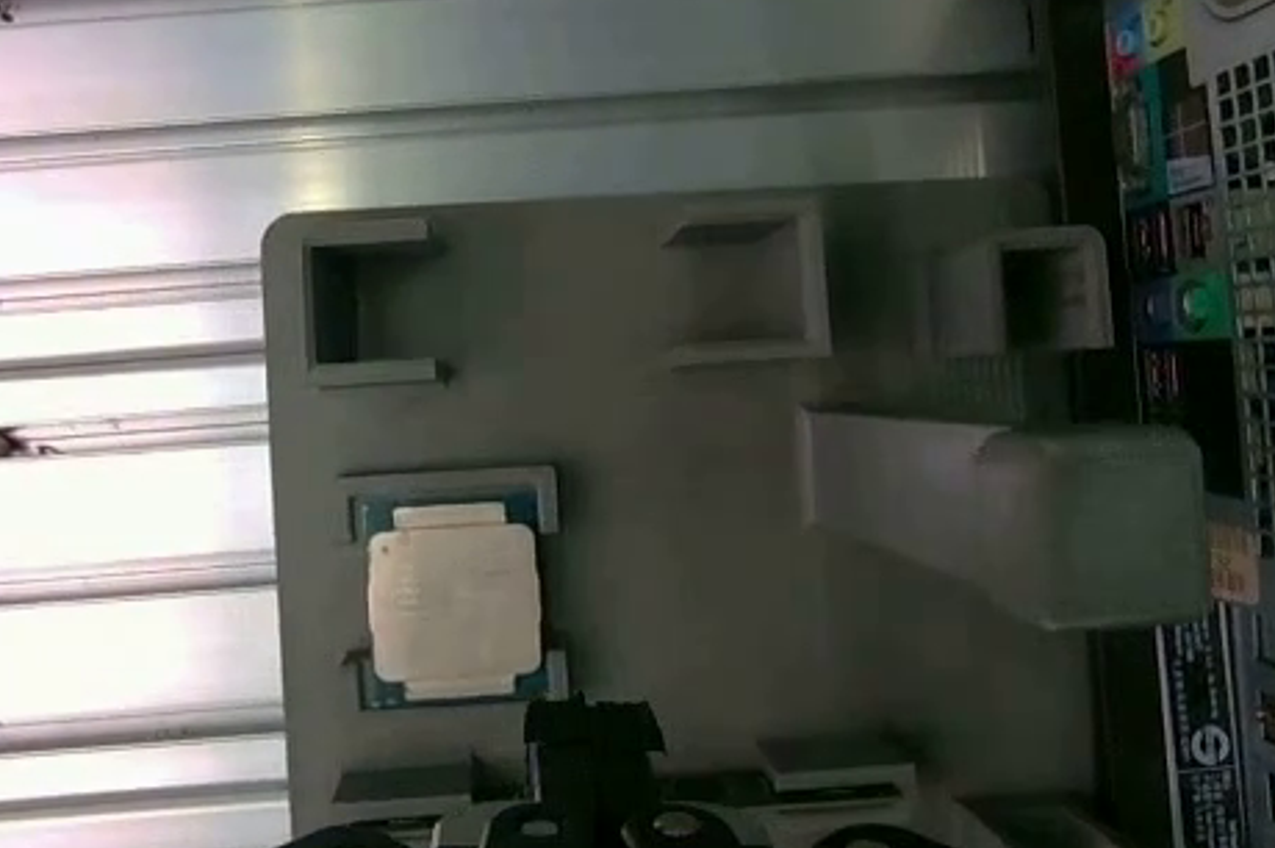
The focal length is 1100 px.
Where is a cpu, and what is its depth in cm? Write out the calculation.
Position in the image: (453, 597)
Edges: (448, 506), (461, 699)
Span in pixels = sqrt((461 - 448)^2 + (699 - 506)^2) = 193 px
Physical span: about 4.9 cm
Depth = focal length * physical span / span in pixels = 1100 * 4.9 / 193 = 27.9 cm
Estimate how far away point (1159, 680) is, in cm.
28.5
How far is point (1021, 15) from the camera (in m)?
0.308
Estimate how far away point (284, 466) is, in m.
0.293
